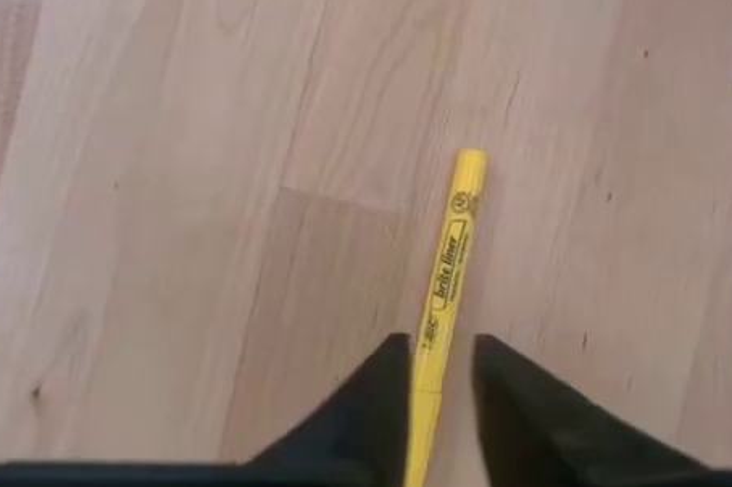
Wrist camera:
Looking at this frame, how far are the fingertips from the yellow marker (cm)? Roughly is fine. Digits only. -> 7
